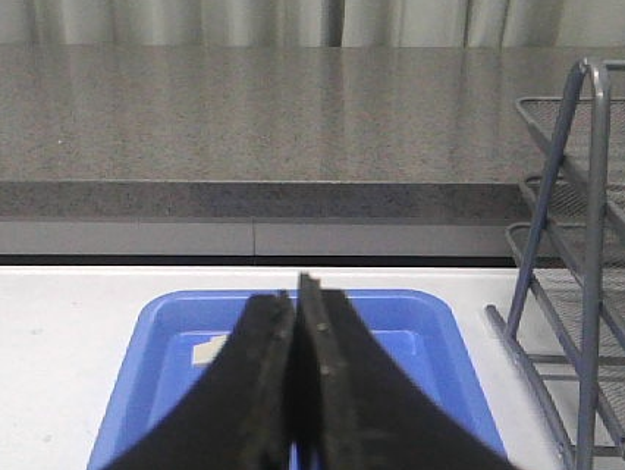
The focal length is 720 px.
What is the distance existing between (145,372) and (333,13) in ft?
2.877

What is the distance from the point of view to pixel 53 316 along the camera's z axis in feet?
2.178

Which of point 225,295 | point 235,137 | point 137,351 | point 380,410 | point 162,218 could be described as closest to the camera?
point 380,410

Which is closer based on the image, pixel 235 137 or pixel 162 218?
pixel 162 218

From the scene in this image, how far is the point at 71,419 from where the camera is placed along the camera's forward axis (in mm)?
546

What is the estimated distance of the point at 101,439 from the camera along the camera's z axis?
0.484 metres

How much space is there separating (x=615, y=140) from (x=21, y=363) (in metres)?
0.532

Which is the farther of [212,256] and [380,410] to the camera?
[212,256]

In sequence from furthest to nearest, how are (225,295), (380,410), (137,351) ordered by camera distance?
(225,295) → (137,351) → (380,410)

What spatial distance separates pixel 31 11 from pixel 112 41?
0.514ft

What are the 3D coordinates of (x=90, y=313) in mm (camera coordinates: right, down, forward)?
(-204, 72, 667)

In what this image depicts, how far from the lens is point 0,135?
82.4cm

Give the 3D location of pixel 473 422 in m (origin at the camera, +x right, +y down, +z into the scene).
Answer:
(0.108, 0.125, 0.504)

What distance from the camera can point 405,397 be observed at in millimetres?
85

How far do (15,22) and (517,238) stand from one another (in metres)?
1.045

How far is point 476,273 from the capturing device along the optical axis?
2.420 feet

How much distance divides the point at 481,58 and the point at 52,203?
2.527 ft

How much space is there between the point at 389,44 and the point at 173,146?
2.061 ft

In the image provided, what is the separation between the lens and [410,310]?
638 millimetres

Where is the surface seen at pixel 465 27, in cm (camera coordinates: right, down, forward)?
(27.5, -37.2, 127.3)

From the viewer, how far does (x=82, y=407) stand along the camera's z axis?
55.7 centimetres

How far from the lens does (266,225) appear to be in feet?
2.409

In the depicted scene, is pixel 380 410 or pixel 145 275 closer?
pixel 380 410
